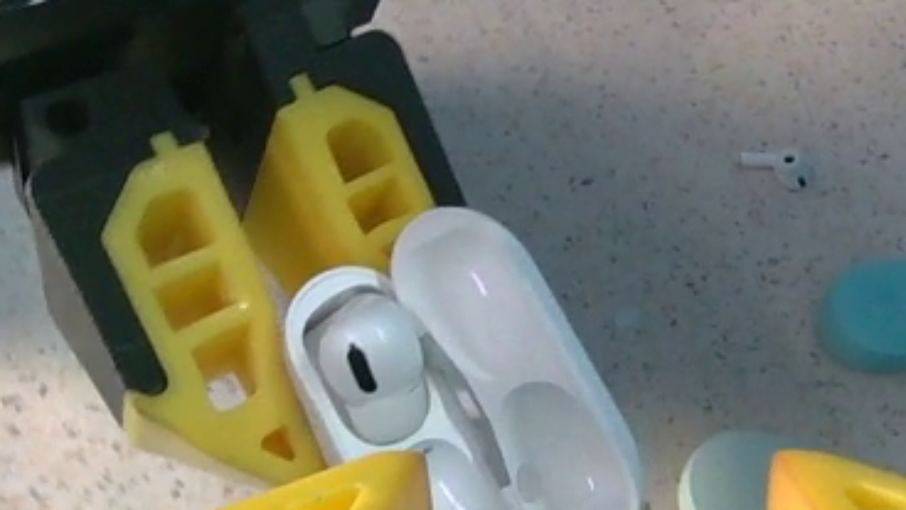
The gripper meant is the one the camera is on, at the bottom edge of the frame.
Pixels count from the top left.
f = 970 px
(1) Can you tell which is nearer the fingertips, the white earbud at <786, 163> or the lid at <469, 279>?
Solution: The lid
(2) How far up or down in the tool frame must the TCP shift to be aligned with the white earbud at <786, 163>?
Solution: Down: 4.9 inches
